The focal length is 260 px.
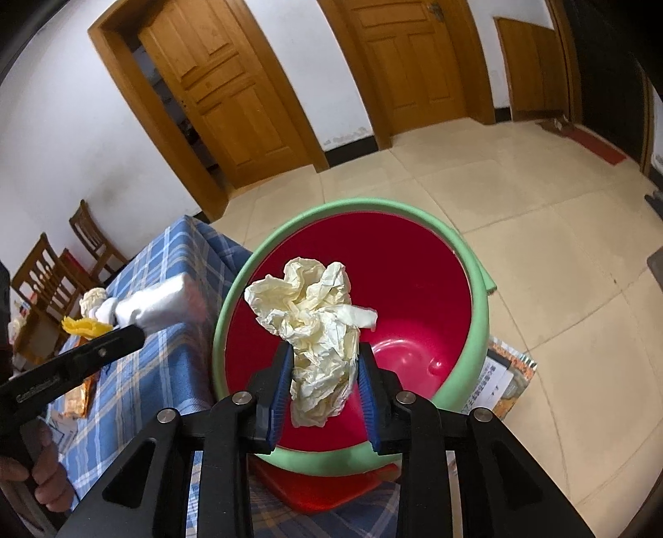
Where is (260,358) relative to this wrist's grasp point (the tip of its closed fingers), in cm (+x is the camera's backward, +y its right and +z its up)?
(-14.6, -7.6, -4.9)

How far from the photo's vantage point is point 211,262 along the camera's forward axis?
40.7cm

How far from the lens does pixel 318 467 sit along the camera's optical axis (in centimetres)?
11.2

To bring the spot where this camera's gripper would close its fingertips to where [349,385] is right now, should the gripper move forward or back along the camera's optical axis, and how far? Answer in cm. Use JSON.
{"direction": "back", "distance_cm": 2.5}

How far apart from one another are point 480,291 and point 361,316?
0.279 ft

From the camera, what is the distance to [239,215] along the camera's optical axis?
1.66m

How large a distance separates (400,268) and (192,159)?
1.89 metres

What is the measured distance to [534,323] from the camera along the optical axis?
541 millimetres

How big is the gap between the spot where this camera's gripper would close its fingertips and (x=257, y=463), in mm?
131

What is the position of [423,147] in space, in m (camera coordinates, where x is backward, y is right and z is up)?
(-1.368, 0.614, 0.854)

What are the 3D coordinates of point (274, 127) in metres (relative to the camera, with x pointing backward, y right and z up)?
(-1.557, -0.370, 1.111)

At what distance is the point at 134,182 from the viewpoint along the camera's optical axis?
141.7 cm

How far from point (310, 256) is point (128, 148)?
190.3cm

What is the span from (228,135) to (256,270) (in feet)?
6.22

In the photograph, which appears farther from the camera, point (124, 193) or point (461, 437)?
point (124, 193)

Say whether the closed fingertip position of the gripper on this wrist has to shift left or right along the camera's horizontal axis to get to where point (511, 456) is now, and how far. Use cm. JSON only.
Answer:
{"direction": "right", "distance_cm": 5.0}

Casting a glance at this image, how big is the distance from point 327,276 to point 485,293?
0.333 feet

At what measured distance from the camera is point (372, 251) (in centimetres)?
28.5

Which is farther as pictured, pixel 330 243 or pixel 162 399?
pixel 330 243

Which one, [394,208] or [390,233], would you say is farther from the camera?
[390,233]

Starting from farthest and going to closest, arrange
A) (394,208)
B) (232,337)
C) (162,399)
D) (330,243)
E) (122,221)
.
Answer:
1. (122,221)
2. (330,243)
3. (232,337)
4. (394,208)
5. (162,399)

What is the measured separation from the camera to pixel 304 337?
107 mm

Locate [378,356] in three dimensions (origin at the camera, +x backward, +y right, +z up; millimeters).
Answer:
(-385, 83, -116)

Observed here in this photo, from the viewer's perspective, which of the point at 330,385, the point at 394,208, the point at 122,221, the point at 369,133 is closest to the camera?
the point at 330,385

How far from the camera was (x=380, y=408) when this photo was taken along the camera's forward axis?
0.07 metres

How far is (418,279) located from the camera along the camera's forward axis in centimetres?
28.0

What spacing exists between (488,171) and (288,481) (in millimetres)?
1411
